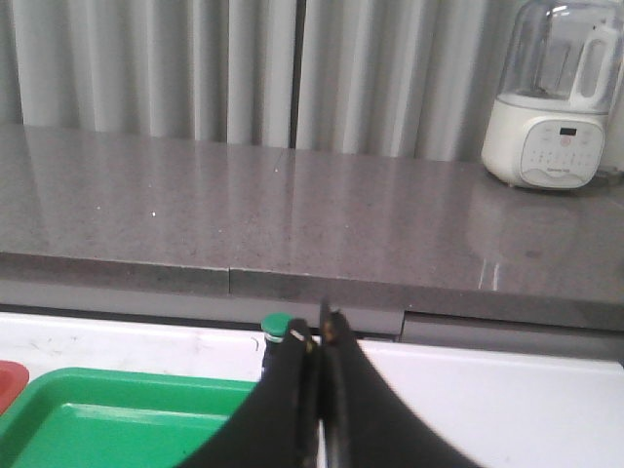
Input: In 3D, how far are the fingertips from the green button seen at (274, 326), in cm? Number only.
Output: 42
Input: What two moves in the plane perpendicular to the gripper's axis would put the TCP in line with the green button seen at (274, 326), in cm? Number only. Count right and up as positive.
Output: [-4, -22]
